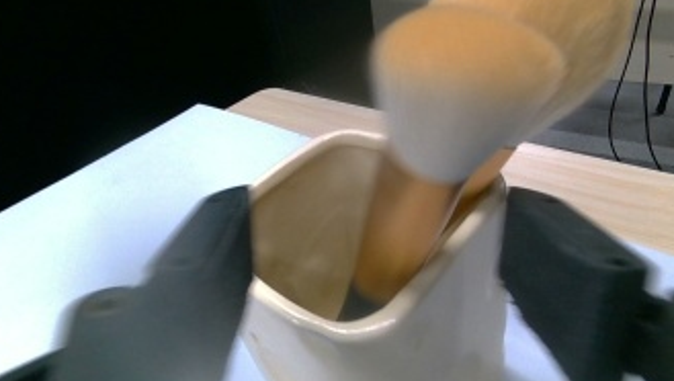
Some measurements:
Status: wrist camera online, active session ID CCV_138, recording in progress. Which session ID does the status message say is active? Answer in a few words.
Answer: CCV_138
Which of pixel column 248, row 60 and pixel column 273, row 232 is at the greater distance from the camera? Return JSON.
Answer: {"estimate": "pixel column 248, row 60"}
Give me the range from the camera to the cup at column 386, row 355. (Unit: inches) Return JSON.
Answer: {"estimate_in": 4.2}
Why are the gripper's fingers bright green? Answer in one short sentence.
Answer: The gripper's fingers are actually black or dark grey, not green.
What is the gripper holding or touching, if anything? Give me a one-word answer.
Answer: Cup
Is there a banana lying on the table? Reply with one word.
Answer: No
